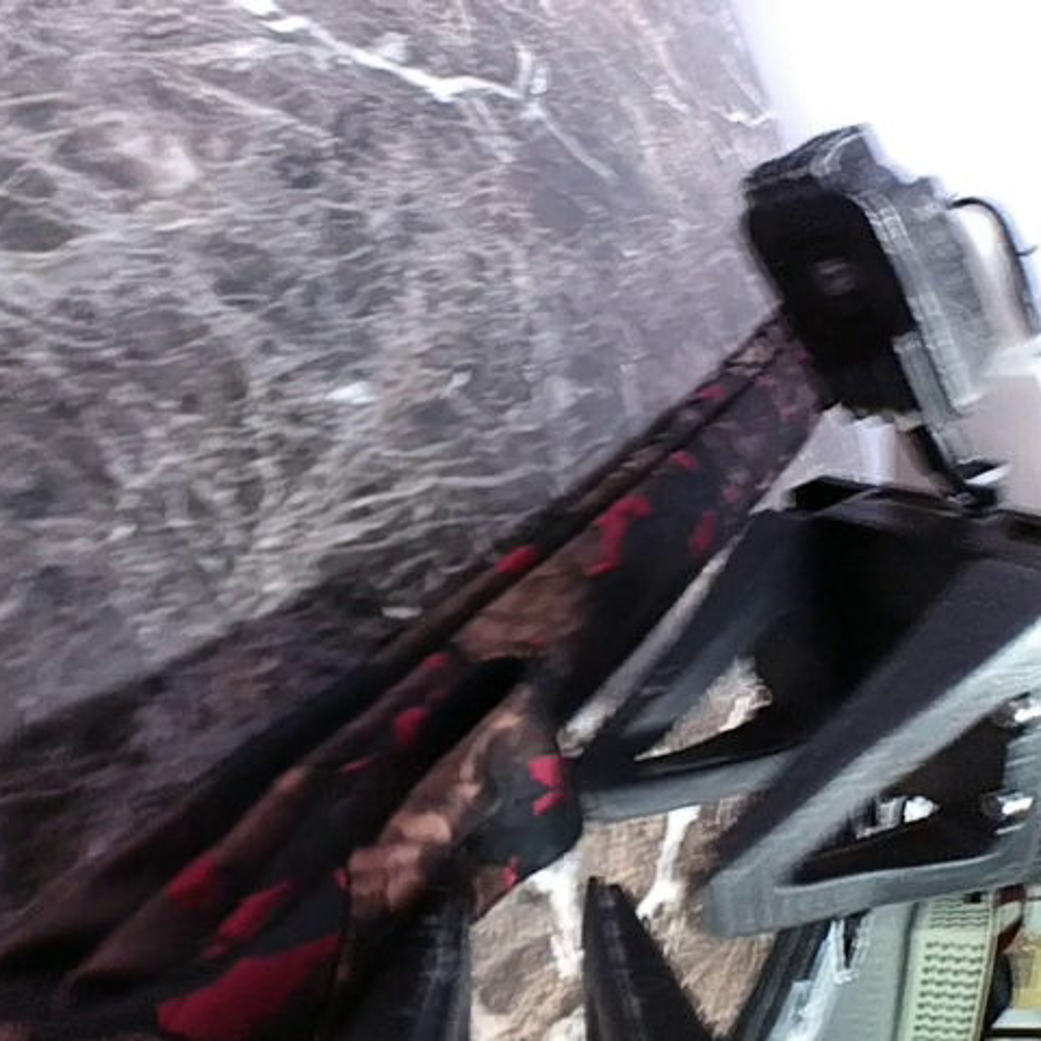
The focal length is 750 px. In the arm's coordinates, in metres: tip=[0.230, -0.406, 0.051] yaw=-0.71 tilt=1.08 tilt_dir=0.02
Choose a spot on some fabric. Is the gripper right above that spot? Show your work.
Fabric: pixel (185, 916)
Going straight down, the gripper lands at: (343, 873)
Gap right in the picture: about -0.033 m
Gap up in the picture: about -0.001 m
Picture right, in the arm's axes = (cos(yaw), sin(yaw)) = (cos(-0.71), sin(-0.71)) = (0.758, -0.652)
Picture up, in the arm's axes = (-sin(yaw), cos(yaw)) = (0.652, 0.758)
Move = gap right * picture right + gap up * picture up = -0.033 * (0.758, -0.652) + (-0.001) * (0.652, 0.758) = (-0.026, 0.021) m
New position = tip + move = (0.230, -0.406) + (-0.026, 0.021) = (0.204, -0.385) m
Length of the move = sqrt((-0.026)^2 + 0.021^2) = 0.033 m
Lined up (within 0.02 m)? 0.033 >= 0.02, so no
